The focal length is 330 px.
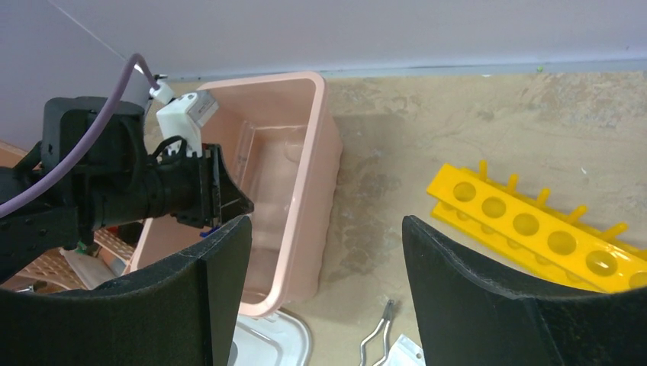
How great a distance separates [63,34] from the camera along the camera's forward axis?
2.121 feet

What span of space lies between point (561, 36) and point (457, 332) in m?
0.490

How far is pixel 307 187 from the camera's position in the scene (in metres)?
0.365

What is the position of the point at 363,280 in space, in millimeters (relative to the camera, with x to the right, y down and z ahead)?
(45, 122, 438)

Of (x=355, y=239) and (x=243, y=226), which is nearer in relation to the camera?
(x=243, y=226)

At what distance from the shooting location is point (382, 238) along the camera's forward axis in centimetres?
44.9

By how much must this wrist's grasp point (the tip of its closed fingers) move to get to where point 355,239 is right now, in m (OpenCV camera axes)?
(0.038, 0.055, 0.312)

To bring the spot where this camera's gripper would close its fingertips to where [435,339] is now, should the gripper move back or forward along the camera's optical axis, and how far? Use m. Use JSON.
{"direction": "back", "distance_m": 0.045}

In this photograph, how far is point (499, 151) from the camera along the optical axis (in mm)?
434

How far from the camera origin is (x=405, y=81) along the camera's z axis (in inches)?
20.71

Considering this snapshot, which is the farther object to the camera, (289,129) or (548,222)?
(289,129)

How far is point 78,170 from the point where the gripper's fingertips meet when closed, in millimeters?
238

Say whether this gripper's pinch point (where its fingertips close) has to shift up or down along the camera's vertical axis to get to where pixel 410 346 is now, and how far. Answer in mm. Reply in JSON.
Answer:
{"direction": "down", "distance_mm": 171}

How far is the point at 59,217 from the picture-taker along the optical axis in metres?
0.258

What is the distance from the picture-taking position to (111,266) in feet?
1.921

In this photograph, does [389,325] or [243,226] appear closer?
[243,226]

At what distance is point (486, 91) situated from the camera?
47.1 cm

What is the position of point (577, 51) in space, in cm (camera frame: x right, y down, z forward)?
(33.4, -18.4, 44.0)

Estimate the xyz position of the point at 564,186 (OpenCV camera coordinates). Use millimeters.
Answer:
(280, -2, 392)

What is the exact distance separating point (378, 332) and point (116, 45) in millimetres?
776

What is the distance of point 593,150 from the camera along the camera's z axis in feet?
1.294

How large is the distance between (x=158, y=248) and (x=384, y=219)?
0.302 metres

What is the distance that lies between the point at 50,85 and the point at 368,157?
2.087 feet

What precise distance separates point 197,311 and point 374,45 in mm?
519

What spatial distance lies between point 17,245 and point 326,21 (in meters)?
0.453

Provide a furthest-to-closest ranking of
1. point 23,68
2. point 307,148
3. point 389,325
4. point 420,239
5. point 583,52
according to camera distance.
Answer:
1. point 23,68
2. point 583,52
3. point 389,325
4. point 307,148
5. point 420,239

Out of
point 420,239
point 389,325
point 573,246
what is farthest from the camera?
point 389,325
